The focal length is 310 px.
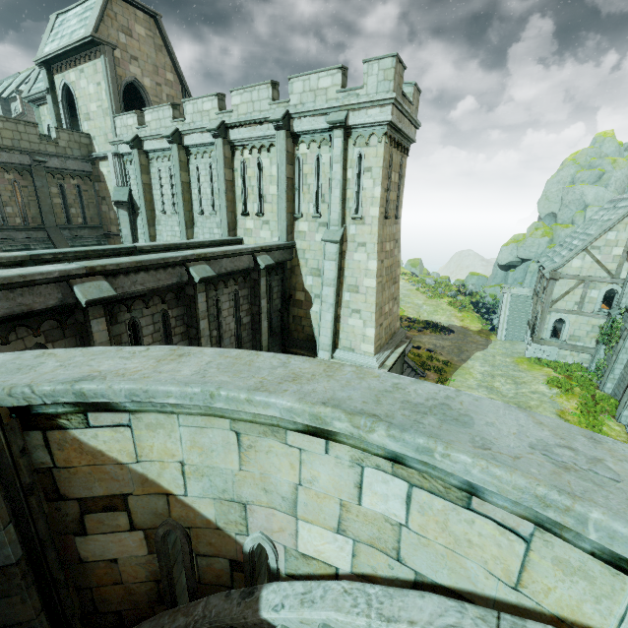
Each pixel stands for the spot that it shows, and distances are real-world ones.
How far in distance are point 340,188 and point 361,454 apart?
12232mm

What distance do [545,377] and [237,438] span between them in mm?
27961

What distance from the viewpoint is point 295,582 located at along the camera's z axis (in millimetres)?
2860

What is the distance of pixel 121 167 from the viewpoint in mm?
19635

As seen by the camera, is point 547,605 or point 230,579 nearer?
point 547,605

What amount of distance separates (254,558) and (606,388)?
27.8 m

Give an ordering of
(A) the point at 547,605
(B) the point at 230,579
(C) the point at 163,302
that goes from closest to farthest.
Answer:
(A) the point at 547,605 → (B) the point at 230,579 → (C) the point at 163,302

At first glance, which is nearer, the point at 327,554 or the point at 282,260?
the point at 327,554

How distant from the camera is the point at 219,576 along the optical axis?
341 centimetres

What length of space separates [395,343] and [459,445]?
47.3 feet

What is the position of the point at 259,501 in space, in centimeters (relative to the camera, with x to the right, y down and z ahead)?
(-52, 177, 298)

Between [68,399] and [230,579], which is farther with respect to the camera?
[230,579]

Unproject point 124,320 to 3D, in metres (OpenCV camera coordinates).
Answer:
(-5.28, 0.18, 8.77)

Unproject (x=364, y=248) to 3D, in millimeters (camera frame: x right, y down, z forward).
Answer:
(2144, -2777, 13352)

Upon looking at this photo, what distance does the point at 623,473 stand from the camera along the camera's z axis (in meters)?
1.78

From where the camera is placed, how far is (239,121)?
14427 mm

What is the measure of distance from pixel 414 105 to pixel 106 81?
1756 cm

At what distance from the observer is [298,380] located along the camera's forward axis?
271 centimetres

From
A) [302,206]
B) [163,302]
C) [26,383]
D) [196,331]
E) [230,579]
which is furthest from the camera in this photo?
[302,206]

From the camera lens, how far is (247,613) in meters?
2.82

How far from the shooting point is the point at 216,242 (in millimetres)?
14912

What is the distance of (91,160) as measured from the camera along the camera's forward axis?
809 inches

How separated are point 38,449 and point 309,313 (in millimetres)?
12744
